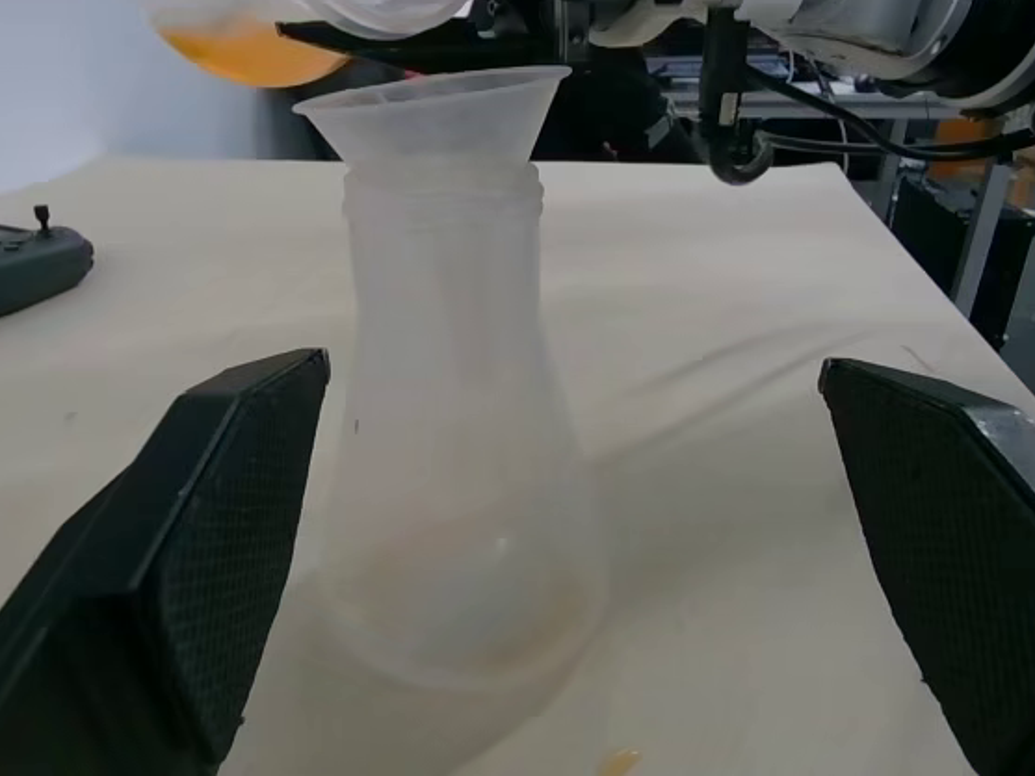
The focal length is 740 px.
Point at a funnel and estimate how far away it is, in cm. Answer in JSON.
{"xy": [452, 103], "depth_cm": 14.9}
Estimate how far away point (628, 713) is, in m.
0.187
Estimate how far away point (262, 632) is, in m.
0.075
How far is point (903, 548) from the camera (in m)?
0.081
